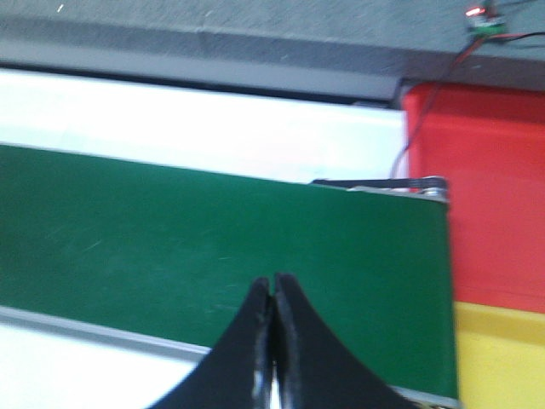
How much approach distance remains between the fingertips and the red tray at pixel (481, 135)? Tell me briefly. 0.371 m.
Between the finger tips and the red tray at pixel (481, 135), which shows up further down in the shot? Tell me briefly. In the shot, the finger tips appear further down.
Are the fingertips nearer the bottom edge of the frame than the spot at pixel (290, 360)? No.
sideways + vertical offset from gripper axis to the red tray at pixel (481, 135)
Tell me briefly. You'd move 0.232 m to the right and 0.034 m down.
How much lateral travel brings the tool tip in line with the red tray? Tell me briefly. 0.232 m to the right or so.
